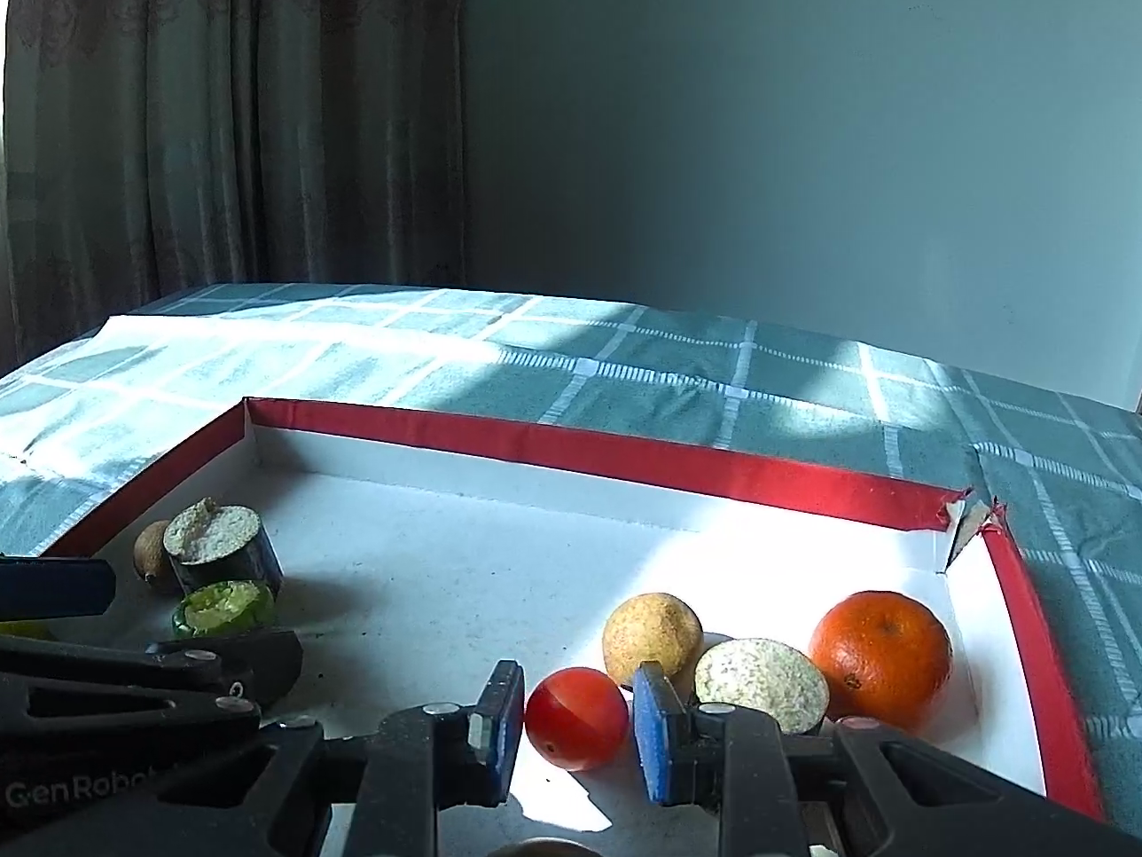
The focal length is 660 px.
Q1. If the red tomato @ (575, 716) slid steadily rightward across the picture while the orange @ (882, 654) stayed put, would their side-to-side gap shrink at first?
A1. yes

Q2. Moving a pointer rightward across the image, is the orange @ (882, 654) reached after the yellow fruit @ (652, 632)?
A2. yes

